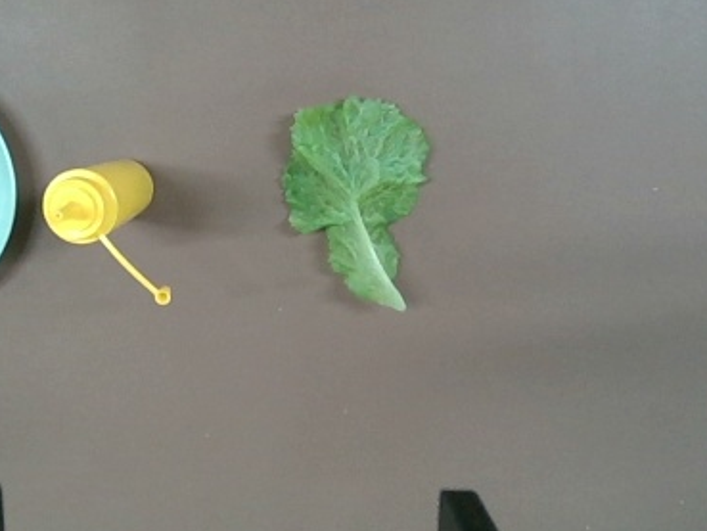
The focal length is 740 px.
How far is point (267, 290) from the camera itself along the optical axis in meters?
0.62

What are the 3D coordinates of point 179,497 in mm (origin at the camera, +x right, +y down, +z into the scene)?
(-155, 205, 650)

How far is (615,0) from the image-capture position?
0.59m

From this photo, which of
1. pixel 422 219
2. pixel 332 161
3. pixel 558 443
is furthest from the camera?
pixel 558 443

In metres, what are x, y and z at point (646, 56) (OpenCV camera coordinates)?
(0.231, -0.166, 0.606)

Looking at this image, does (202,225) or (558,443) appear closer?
(202,225)

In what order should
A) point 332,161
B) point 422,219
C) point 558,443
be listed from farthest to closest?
point 558,443 → point 422,219 → point 332,161

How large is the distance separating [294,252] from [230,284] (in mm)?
59

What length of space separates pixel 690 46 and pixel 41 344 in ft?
1.91

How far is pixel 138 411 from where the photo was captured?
63.0cm

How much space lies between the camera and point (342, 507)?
665 millimetres

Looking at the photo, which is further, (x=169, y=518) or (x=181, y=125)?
(x=169, y=518)

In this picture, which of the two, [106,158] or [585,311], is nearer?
[106,158]

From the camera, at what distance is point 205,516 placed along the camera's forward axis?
2.151 feet

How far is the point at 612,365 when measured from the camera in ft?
2.16

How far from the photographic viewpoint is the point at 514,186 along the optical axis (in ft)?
2.03

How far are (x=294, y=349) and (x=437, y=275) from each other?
0.14 m

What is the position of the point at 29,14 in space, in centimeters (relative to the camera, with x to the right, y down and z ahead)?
(-25.5, -19.8, 55.3)

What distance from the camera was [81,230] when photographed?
445mm

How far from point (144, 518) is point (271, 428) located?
0.14 meters

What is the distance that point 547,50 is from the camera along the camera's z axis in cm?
59.8

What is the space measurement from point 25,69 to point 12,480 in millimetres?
355

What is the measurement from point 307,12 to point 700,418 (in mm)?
480
